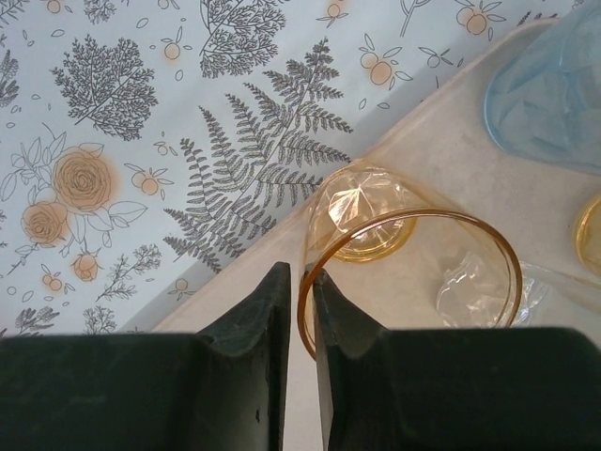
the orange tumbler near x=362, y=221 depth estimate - 214 mm
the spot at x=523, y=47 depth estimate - 199 mm
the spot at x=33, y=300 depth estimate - 250 mm
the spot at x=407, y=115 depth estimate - 209 mm
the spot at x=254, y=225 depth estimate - 231 mm
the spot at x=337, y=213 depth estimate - 217 mm
